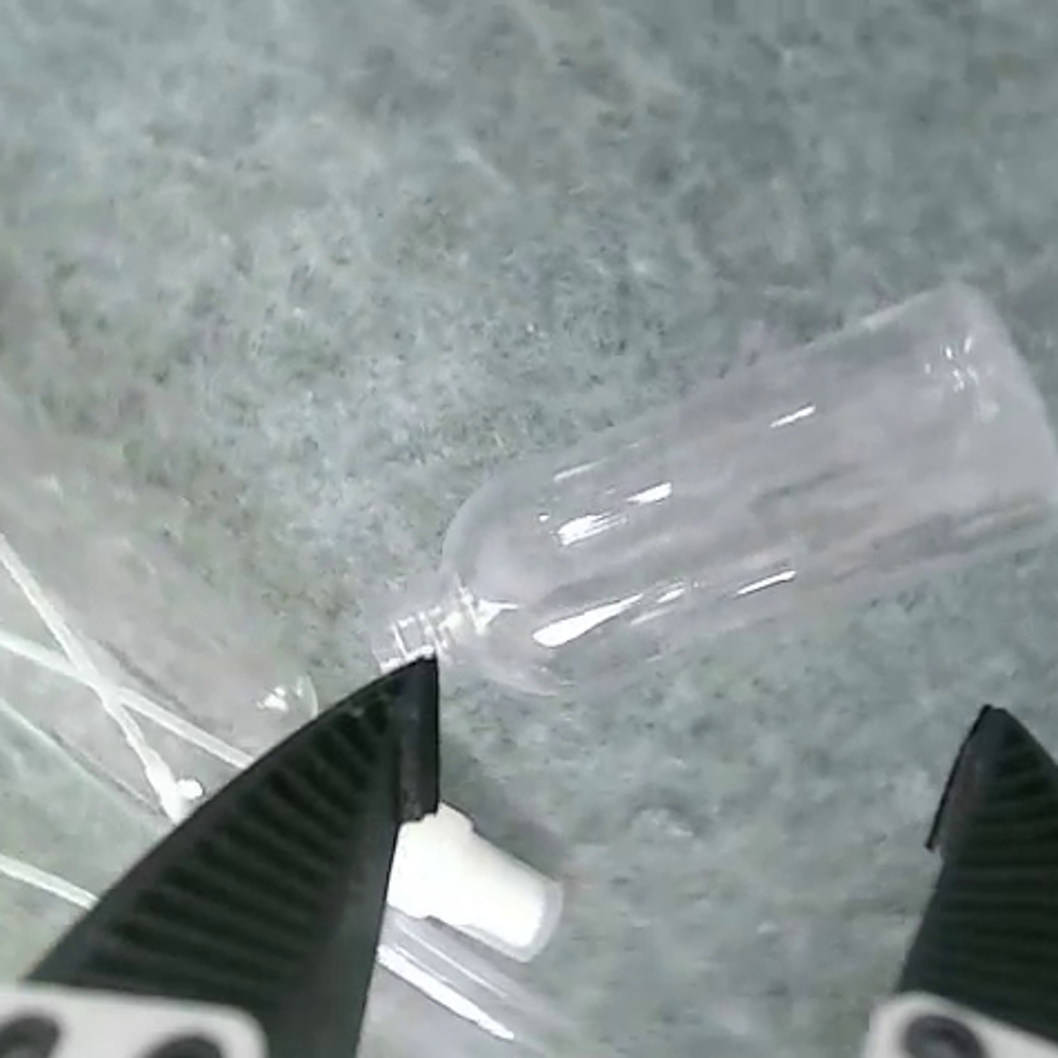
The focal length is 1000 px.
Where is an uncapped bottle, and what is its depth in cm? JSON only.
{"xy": [759, 523], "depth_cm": 18.8}
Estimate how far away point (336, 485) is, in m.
0.198
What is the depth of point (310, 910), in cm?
9.2
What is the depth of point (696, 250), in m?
0.175
